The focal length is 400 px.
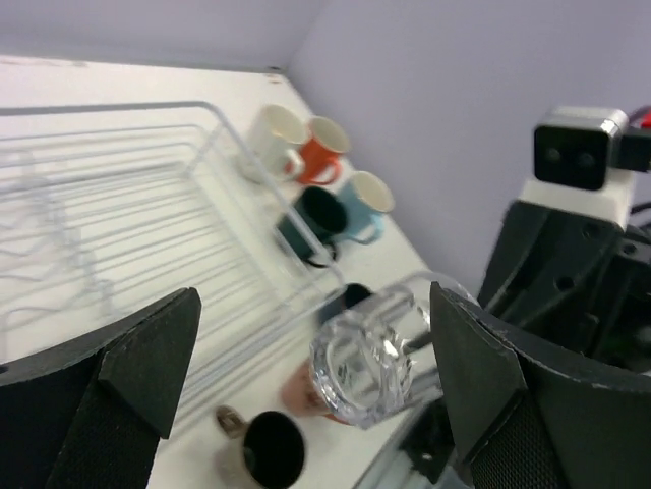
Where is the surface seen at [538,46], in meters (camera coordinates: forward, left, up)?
(0.661, -0.349, 0.339)

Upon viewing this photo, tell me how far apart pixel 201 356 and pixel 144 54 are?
21.59 inches

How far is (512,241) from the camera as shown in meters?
0.229

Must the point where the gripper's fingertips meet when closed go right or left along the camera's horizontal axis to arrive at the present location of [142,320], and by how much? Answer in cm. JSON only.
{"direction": "left", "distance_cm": 4.4}

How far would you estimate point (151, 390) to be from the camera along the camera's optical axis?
10.9 cm

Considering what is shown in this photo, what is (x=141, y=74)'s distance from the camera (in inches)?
25.49

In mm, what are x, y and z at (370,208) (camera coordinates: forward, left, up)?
(625, -61, 62)

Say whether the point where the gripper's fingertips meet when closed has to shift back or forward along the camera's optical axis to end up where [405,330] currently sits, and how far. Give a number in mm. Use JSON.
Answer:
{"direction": "forward", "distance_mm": 32}

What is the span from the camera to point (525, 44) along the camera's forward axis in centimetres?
67.1

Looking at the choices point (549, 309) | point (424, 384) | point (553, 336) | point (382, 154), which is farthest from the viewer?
point (382, 154)

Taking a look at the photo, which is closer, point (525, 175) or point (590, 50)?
point (590, 50)

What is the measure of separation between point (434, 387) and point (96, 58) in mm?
713

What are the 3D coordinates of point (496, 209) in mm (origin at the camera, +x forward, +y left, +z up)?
(770, -321, 75)

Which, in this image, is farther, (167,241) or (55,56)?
(55,56)

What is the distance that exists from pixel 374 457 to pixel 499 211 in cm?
50.7

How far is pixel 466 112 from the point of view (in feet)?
2.486

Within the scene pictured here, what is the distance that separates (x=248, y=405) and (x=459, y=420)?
1.265ft

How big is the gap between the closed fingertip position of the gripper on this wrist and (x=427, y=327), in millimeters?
62

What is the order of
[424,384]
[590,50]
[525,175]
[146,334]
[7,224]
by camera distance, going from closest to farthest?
[146,334]
[424,384]
[7,224]
[590,50]
[525,175]

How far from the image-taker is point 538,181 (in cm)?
24.8

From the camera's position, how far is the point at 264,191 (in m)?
0.668

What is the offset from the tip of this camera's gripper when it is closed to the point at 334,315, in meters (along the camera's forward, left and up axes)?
(0.455, -0.012, -0.078)

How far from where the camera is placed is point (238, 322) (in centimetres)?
50.3

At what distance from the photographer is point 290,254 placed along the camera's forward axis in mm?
620

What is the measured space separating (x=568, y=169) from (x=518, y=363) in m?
0.197

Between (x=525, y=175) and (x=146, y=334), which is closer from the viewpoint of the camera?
(x=146, y=334)

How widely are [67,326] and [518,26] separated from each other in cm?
79.0
